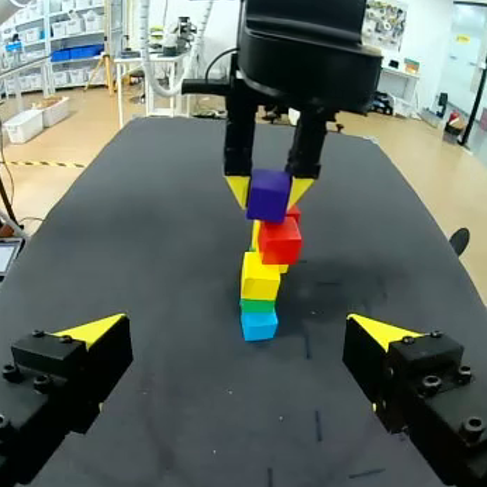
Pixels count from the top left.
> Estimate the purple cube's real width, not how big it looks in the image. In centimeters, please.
3.1 centimeters
